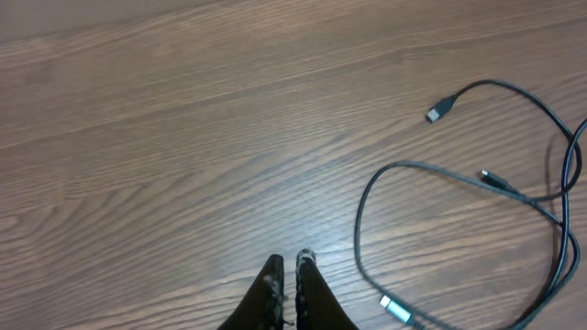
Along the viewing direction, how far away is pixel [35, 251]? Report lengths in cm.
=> 30.1 centimetres
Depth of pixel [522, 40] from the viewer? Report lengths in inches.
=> 16.3 inches
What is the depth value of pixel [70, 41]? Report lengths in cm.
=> 40.6 centimetres
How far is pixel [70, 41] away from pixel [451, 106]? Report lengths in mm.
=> 514 millimetres
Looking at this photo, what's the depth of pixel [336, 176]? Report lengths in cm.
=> 33.4 centimetres
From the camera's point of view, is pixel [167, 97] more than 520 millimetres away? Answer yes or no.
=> No
